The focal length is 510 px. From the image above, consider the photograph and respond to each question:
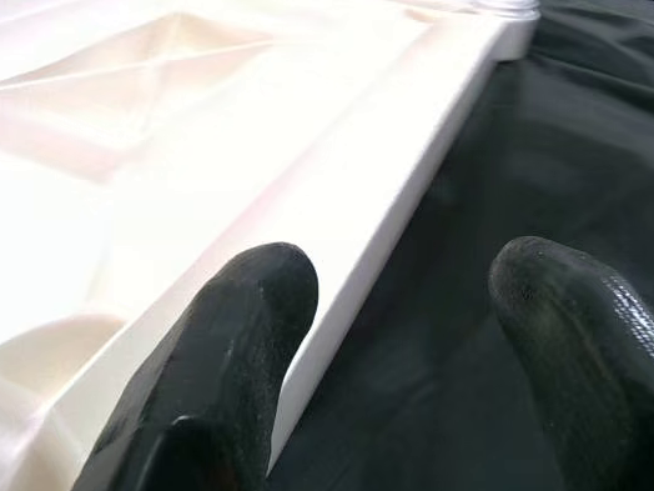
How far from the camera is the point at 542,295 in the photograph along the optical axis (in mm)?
77

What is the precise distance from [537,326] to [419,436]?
0.10m

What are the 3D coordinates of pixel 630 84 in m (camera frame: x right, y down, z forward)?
(0.235, -0.125, 0.373)

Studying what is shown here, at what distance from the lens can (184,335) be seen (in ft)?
0.23

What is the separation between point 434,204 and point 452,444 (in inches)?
5.15

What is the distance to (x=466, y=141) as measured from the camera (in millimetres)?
312

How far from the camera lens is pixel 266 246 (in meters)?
0.10

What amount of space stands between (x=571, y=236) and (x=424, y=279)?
90 millimetres

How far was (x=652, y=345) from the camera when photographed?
6.0 cm

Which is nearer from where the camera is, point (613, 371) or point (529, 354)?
point (613, 371)

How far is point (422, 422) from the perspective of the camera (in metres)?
0.17

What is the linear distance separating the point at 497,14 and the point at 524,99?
0.07 metres

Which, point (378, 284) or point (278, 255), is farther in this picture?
point (378, 284)

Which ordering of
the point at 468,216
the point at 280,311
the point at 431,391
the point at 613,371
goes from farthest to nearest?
1. the point at 468,216
2. the point at 431,391
3. the point at 280,311
4. the point at 613,371

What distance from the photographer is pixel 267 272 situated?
8.4 centimetres

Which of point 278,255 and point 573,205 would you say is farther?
point 573,205

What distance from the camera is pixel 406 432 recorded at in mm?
169

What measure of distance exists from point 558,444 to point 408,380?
0.11m

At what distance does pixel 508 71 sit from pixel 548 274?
0.36m

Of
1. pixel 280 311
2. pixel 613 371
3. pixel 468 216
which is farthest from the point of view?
pixel 468 216

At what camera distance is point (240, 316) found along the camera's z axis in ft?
0.23

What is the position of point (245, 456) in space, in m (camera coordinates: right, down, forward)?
(-0.010, 0.026, 0.063)

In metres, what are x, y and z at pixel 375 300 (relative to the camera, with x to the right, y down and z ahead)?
(0.020, 0.023, 0.208)
